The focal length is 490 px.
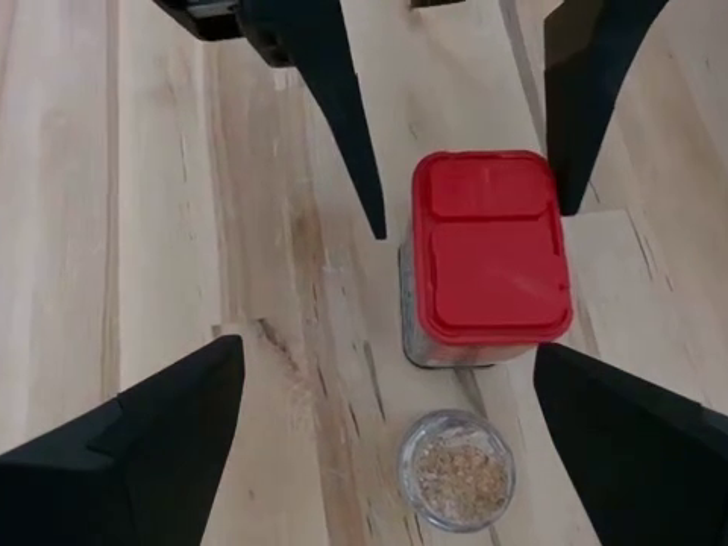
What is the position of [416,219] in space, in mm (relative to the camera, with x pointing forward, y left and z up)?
(163, -17, 18)

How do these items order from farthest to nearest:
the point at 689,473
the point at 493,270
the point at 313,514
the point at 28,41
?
the point at 28,41 → the point at 313,514 → the point at 493,270 → the point at 689,473

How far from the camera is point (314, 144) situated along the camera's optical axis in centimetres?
26.2

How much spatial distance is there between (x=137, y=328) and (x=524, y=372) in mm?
184

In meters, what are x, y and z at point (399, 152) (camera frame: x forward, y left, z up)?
(0.261, -0.018, 0.064)

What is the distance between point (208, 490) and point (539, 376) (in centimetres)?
7.1

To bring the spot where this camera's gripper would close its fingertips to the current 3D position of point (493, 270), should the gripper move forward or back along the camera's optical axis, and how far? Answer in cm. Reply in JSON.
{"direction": "forward", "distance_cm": 4.6}

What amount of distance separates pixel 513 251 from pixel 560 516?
12.8cm

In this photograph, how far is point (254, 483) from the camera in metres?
0.213

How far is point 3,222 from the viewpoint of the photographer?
0.249m

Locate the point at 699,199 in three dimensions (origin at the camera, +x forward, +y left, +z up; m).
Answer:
(0.253, -0.170, 0.037)

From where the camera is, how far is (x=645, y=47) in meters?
0.280

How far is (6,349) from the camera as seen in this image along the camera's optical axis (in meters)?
0.230

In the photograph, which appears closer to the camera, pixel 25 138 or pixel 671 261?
pixel 671 261

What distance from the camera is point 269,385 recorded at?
0.225 meters

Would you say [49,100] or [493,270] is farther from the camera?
[49,100]

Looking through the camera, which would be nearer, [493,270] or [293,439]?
[493,270]

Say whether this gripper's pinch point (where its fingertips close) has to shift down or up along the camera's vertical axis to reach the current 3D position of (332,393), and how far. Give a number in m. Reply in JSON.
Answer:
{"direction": "down", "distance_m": 0.036}

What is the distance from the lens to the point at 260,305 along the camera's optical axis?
23.6 cm

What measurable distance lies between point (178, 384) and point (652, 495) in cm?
7.4

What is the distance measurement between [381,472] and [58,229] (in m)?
0.202

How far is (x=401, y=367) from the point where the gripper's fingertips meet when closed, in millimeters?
121

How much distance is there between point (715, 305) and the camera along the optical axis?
0.237 metres

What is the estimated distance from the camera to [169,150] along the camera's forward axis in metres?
0.261

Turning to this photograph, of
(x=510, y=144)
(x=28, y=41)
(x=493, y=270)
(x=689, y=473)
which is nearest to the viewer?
(x=689, y=473)

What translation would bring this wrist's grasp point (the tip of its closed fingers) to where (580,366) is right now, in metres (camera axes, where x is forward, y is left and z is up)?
(-0.017, -0.033, 0.002)

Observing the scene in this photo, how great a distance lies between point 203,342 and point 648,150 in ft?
0.809
